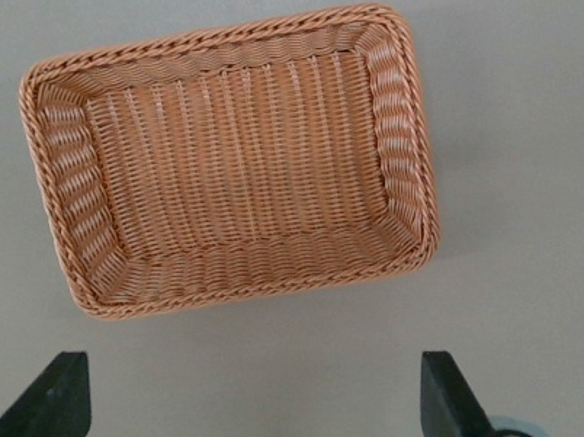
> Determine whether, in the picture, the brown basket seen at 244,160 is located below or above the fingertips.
The brown basket seen at 244,160 appears above the fingertips in the picture.
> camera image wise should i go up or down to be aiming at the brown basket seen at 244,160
Up, in its own frame.
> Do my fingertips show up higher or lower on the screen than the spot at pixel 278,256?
The fingertips are lower in the image.
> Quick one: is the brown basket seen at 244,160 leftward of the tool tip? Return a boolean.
True
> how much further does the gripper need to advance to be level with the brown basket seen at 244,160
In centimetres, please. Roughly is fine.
39 centimeters forward.
